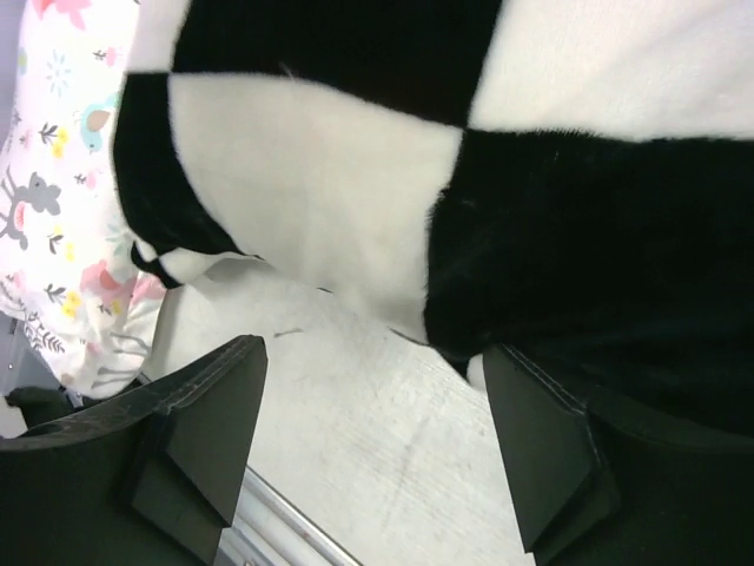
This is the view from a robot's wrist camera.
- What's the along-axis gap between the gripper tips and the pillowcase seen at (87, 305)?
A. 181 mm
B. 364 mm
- A. 181 mm
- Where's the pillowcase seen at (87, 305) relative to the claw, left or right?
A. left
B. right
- A. left
